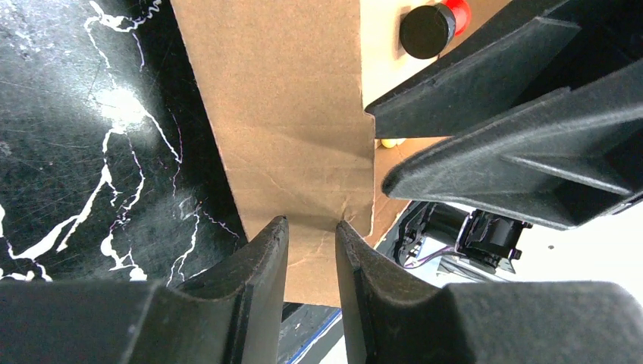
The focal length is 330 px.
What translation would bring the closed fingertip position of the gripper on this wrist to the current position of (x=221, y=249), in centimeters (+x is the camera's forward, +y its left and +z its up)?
(4.7, 5.4, -2.1)

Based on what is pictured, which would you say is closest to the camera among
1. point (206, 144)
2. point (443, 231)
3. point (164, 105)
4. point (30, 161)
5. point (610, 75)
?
point (610, 75)

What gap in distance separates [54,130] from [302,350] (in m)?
0.307

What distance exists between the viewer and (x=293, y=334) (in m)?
0.317

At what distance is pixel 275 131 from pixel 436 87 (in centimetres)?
6.0

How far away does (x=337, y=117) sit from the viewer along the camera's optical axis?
0.117m

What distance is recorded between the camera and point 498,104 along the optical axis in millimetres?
134

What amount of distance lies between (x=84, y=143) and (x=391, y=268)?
4.61 inches

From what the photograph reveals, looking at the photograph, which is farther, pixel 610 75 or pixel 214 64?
pixel 214 64

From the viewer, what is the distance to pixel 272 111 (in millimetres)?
119

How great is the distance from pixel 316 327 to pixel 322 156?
0.279 m

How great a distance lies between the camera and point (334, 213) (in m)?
0.142

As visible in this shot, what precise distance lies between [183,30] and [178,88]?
0.130ft

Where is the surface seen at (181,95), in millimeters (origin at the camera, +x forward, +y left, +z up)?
(144, 59, 39)

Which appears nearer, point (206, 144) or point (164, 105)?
point (164, 105)

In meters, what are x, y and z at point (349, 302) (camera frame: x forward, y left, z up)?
(0.088, -0.009, -0.031)

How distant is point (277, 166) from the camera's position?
13.3cm

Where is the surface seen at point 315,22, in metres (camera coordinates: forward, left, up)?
(0.099, 0.000, 0.049)

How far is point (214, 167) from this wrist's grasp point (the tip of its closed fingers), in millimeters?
62

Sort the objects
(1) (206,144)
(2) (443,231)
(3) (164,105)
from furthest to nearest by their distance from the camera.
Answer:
(2) (443,231)
(1) (206,144)
(3) (164,105)

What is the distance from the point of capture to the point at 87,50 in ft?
0.365

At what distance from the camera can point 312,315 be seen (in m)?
0.337

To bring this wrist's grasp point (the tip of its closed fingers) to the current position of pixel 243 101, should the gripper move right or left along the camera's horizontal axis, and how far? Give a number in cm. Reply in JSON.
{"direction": "left", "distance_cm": 2.4}

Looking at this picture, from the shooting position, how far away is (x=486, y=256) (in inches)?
18.43

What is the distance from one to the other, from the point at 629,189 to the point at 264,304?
0.124 m

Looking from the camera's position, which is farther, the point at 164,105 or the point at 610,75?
the point at 164,105

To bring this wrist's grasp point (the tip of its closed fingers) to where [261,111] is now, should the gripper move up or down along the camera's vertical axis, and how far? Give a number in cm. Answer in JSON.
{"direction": "up", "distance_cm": 4.5}
